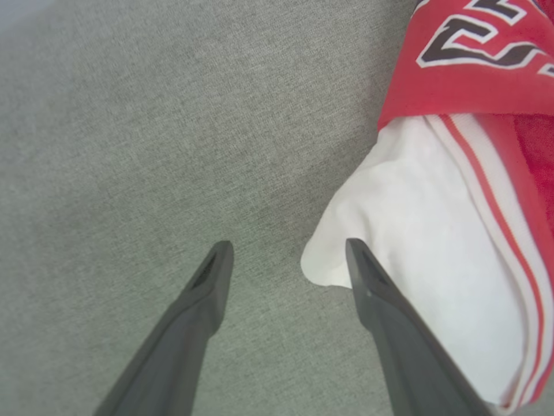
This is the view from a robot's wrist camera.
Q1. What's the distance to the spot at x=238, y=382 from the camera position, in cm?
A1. approximately 16.1 cm

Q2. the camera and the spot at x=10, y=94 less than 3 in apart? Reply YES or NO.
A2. NO

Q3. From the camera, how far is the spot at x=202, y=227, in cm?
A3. approximately 16.6 cm

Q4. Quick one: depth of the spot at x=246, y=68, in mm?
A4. approximately 175 mm

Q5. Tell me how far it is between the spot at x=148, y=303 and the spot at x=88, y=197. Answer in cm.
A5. approximately 7.2 cm

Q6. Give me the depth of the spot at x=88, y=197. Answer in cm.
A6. approximately 17.2 cm

